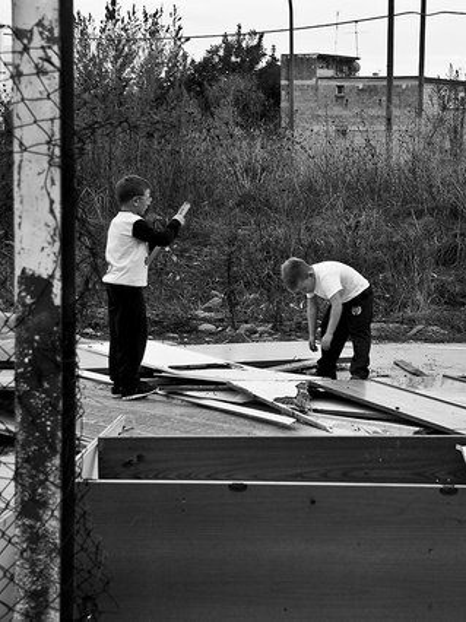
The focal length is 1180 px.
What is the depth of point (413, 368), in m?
10.17
